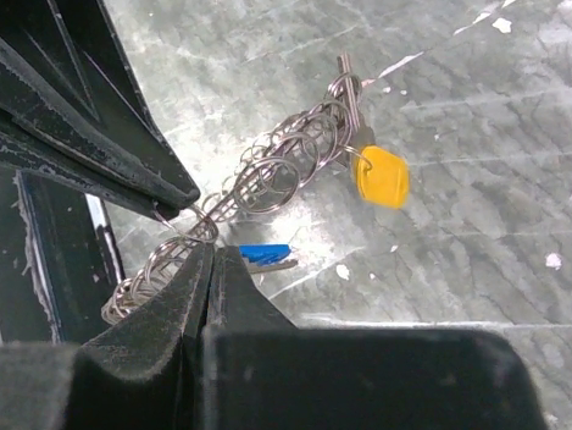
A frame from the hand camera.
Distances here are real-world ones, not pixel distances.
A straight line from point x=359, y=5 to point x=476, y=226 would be 0.13 m long.
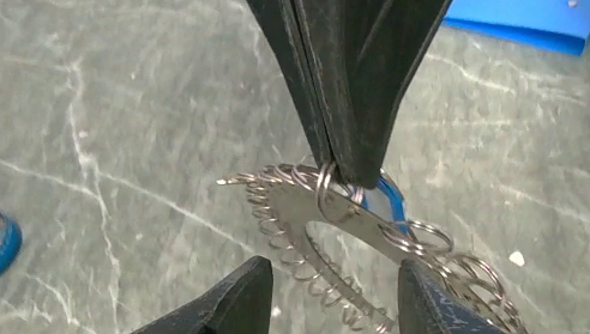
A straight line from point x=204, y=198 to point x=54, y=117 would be 0.20 m long.
